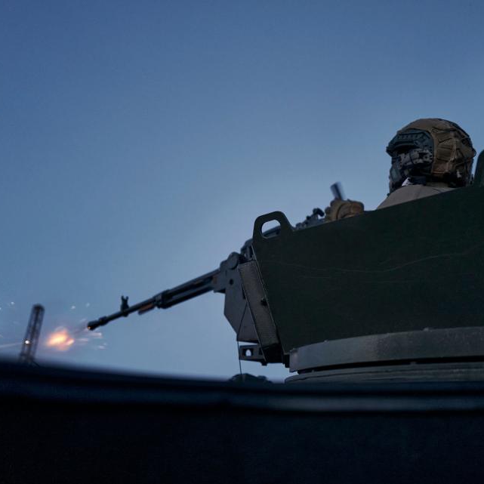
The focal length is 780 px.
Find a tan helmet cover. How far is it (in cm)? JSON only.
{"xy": [448, 149], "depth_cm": 242.2}
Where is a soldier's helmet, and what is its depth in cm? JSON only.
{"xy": [430, 154], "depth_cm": 241.8}
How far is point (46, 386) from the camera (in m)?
1.117
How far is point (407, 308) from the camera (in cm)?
189.5
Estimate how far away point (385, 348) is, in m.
1.903
